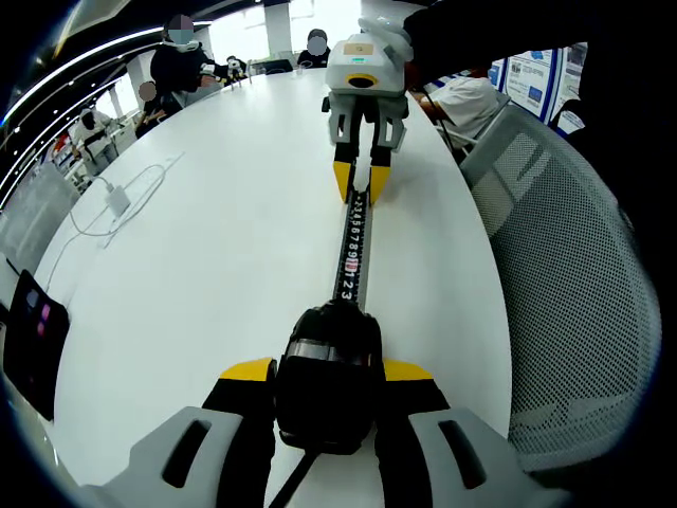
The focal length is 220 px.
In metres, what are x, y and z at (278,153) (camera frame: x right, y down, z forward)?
(-0.093, -0.177, 0.346)

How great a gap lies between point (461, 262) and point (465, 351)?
0.311 feet

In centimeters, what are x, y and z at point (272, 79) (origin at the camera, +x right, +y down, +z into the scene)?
(-36.2, -105.2, 98.2)

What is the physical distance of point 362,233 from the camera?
227 mm

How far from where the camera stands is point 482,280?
198mm

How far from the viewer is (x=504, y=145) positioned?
0.789 feet

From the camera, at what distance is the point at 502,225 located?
0.26 meters

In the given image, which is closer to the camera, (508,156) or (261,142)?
(508,156)

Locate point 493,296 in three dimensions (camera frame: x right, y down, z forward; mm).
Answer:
(165, 40, 186)

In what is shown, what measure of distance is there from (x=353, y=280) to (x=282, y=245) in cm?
8.3

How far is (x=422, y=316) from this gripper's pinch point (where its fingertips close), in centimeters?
9.8

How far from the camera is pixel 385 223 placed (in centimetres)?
24.2

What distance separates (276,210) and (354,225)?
0.317 feet

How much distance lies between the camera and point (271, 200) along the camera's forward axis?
0.884 ft

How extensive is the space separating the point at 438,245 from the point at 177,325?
0.28m

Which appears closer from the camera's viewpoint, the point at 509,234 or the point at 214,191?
the point at 509,234

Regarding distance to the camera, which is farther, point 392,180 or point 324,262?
point 392,180

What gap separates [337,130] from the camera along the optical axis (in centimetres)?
22.7

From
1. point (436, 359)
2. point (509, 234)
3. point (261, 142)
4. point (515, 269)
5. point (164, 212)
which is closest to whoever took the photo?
point (436, 359)

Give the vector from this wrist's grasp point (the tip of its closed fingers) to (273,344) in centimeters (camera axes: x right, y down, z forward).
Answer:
(-5.2, 1.2, 5.2)

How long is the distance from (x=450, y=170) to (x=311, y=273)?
283mm

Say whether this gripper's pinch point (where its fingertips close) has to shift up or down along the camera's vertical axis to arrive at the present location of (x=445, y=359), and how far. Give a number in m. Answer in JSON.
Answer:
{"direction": "down", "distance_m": 0.026}

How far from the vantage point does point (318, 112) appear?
480 millimetres

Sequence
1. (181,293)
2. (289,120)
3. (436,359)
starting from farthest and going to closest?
(289,120) → (181,293) → (436,359)

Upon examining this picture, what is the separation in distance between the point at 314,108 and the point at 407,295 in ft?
1.81

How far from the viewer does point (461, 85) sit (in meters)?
0.80

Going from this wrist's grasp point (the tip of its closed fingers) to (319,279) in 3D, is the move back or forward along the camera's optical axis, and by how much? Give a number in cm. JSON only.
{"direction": "forward", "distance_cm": 8.7}
